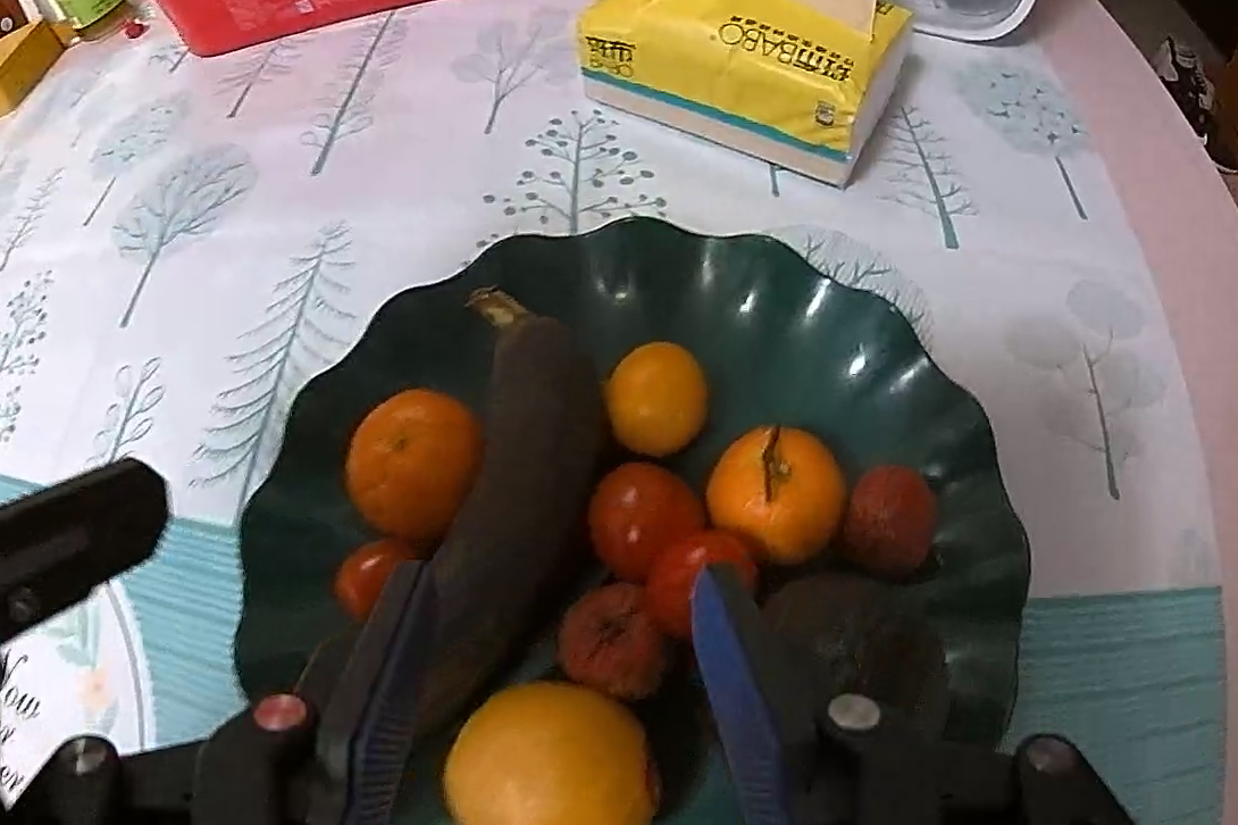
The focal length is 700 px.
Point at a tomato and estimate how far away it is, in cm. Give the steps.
Location: (640, 510)
Edges: (596, 553), (680, 478)
Size in the image = √((680 − 596)² + (553 − 478)²) = 113 px
Physical size ≈ 3.0 cm
Depth = focal length × physical size / size in the image = 700 × 3.0 / 113 = 18.6 cm
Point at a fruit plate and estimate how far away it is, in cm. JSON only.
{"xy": [791, 347], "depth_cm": 22.2}
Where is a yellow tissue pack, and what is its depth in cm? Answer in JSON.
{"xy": [689, 43], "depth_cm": 25.5}
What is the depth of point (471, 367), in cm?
23.6
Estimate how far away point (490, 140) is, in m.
0.311
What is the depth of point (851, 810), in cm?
6.2
